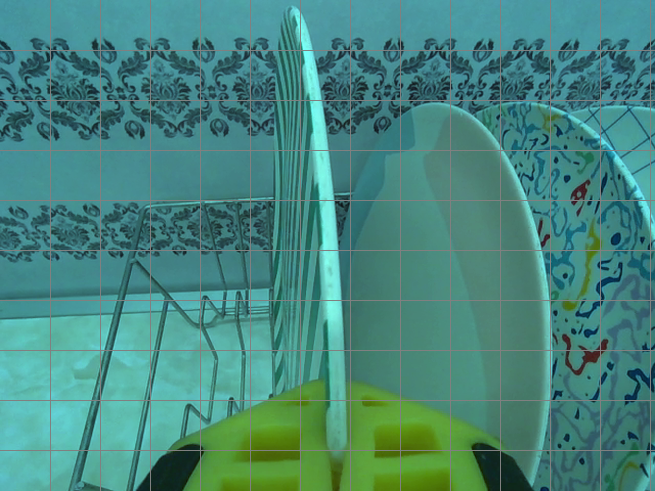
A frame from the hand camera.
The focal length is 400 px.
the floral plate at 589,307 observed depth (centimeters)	17.2
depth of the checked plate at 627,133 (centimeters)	22.4
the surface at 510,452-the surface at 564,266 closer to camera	surface at 510,452
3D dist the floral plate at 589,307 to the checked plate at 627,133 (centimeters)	11.8
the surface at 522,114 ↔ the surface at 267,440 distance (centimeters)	21.3
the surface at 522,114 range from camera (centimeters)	21.4
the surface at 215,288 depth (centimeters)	41.9
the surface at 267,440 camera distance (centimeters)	7.1
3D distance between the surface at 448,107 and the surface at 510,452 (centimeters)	15.0
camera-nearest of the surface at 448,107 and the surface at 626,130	surface at 448,107
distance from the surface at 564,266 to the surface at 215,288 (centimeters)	32.7
